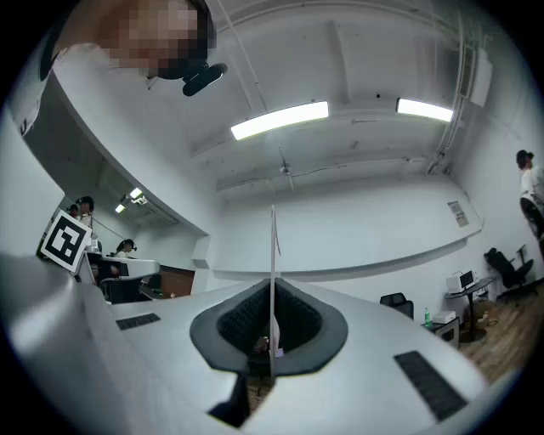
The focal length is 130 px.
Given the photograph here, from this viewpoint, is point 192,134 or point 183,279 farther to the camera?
point 183,279

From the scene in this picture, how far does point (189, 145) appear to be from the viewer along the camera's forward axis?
82.51 inches

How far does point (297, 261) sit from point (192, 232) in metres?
2.84

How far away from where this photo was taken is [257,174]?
258.7 centimetres

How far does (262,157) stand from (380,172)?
2434 mm

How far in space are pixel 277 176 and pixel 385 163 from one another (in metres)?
2.17

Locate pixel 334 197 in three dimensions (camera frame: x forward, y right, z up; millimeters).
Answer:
(2282, 1164, 352)

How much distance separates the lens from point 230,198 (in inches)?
120.76

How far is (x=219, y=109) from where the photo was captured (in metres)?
1.62

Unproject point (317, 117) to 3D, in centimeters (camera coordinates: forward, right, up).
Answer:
(126.4, 52.9, 117.8)

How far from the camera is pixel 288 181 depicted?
8.267ft

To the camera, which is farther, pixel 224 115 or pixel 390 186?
pixel 390 186

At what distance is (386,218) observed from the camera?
172.8 cm

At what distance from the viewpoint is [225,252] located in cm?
237.4

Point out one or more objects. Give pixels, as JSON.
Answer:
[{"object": "notebook", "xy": [274, 245]}]

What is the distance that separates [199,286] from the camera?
6.862 feet

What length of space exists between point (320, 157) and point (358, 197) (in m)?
1.05
